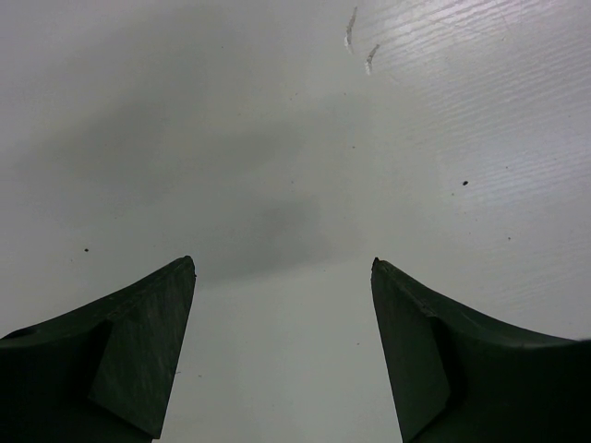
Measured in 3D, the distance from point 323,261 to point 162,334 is 13.9 centimeters.
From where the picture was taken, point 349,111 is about 19.5 centimeters away.
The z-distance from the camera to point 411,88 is 18.7 centimeters.
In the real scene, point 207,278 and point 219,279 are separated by 0.9 centimeters, point to point.
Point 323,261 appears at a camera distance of 24.0 centimeters.
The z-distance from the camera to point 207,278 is 25.3 centimeters.
